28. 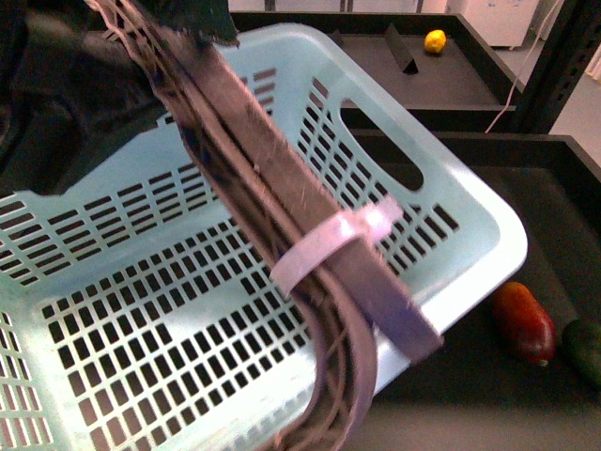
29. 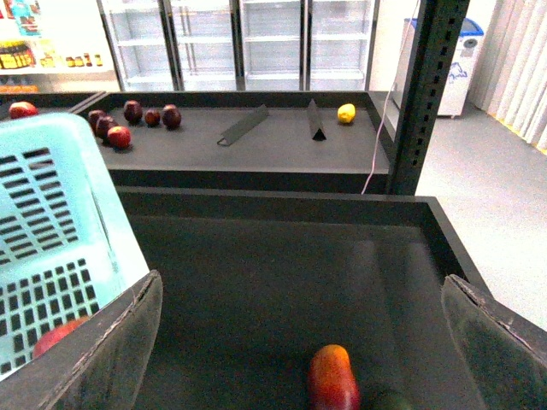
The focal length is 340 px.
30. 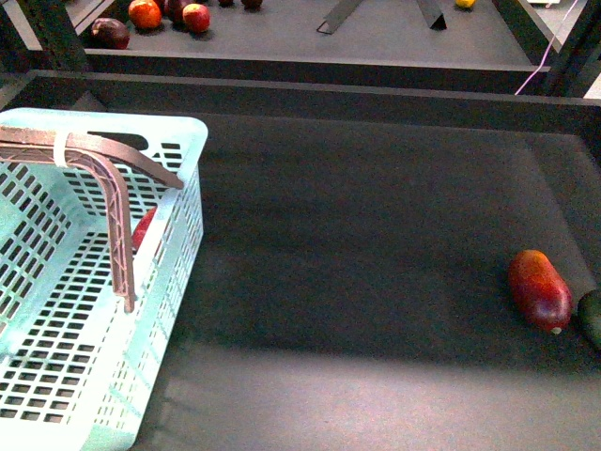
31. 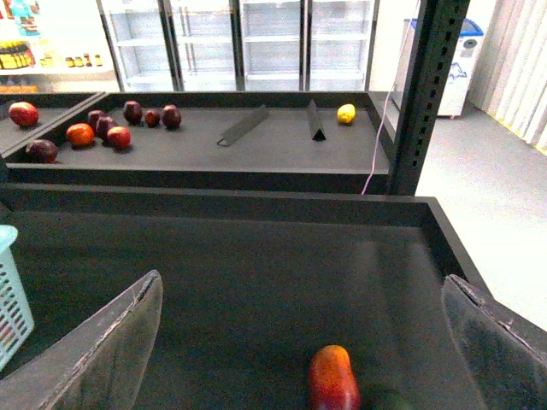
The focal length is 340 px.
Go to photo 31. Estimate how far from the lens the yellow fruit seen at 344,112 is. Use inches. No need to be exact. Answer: 51
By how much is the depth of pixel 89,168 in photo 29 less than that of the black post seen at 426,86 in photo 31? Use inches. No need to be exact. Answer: 13
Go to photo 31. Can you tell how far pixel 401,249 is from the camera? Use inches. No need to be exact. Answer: 28
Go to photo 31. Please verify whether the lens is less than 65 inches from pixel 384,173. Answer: Yes.
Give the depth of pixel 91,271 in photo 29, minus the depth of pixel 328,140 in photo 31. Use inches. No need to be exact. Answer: -30
